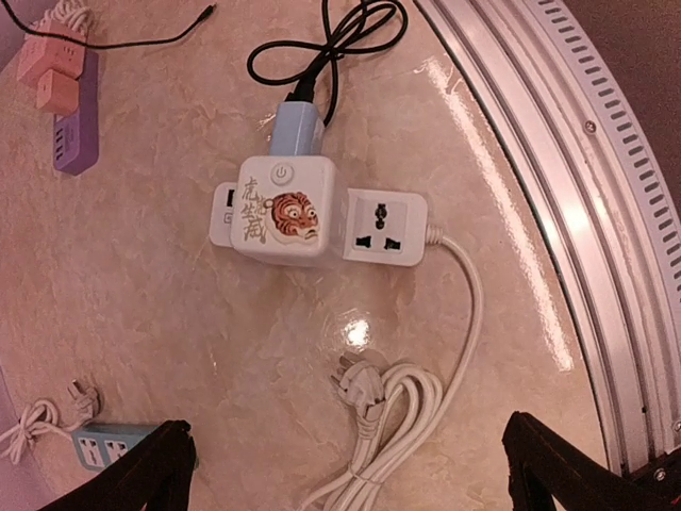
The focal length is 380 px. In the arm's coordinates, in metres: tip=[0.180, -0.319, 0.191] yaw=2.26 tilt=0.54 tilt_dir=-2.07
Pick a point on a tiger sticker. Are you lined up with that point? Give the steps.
Tiger sticker: pixel (292, 220)
Spot straight below the gripper: (399, 333)
Offset right in the picture ≈ -0.047 m
Offset up in the picture ≈ 0.075 m
Picture right, in the arm's axes = (cos(yaw), sin(yaw)) = (cos(2.26), sin(2.26)) = (-0.636, 0.772)
Picture up, in the arm's axes = (-sin(yaw), cos(yaw)) = (-0.772, -0.636)
Move = offset right * picture right + offset up * picture up = -0.047 * (-0.636, 0.772) + 0.075 * (-0.772, -0.636) = (-0.028, -0.084) m
New position = tip + move = (0.180, -0.319) + (-0.028, -0.084) = (0.152, -0.403) m
Length of the move = sqrt((-0.028)^2 + (-0.084)^2) = 0.089 m
Lined up (within 0.02 m)? 0.089 >= 0.02, so no
